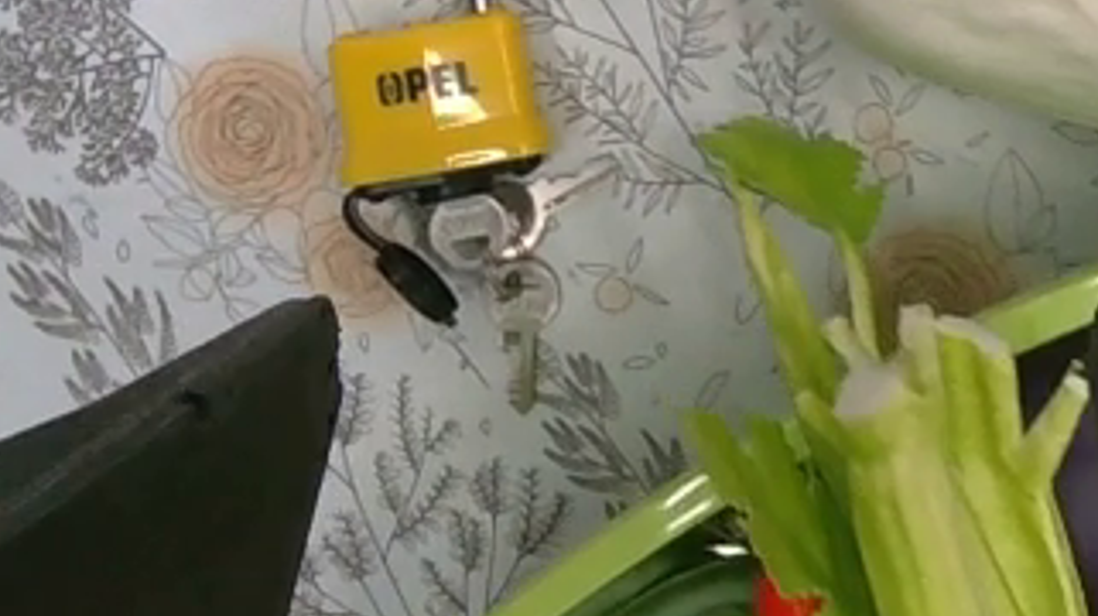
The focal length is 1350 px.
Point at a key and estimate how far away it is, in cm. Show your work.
Position in the image: (525, 292)
Edge pixels: (525, 258), (525, 412)
Span in pixels = 412 - 258 = 154 px
Physical span ≈ 4.0 cm
Depth = focal length × physical span / span in pixels = 1350 × 4.0 / 154 = 35.1 cm
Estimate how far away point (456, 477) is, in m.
0.346
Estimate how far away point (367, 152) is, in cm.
30.1
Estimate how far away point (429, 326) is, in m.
0.339
